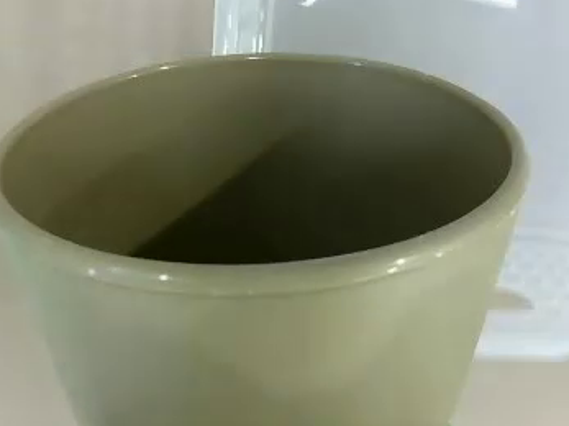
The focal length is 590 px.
> Who's closer to the camera, the spot at pixel [273, 344] or the spot at pixel [550, 267]?
the spot at pixel [273, 344]
> Depth of the spot at pixel [276, 138] from the viewer? Round it.
0.13 metres
> What's the range from the camera to the spot at pixel [7, 336]? Round it.
0.29 metres
> Out of the spot at pixel [264, 397] and the spot at pixel [174, 28], which is closer in?
the spot at pixel [264, 397]
> So how far away from us is the spot at pixel [253, 253] in this picture? Round it.
0.14 metres
> Based on this photo, what's the distance between the spot at pixel [174, 28] and the spot at pixel [7, 336]? Round it.
0.18 metres
